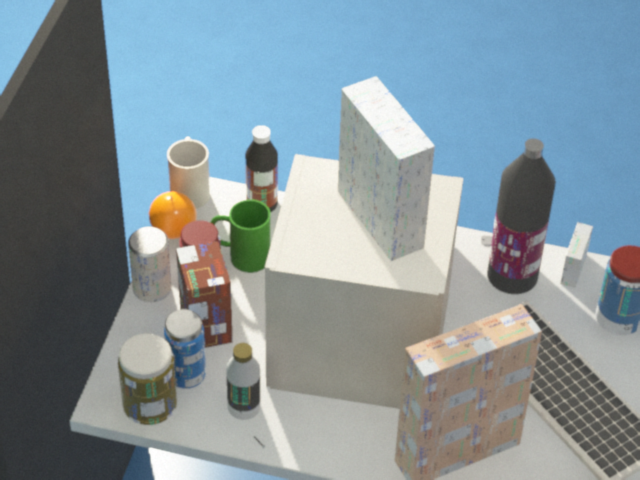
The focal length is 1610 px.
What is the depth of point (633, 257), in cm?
259.7
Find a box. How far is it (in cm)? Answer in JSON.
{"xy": [466, 394], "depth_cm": 234.2}
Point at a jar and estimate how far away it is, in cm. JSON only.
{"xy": [147, 379], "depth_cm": 244.7}
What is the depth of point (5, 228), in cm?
243.5
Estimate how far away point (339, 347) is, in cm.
247.7
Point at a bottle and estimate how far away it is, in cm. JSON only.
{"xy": [243, 383], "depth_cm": 247.4}
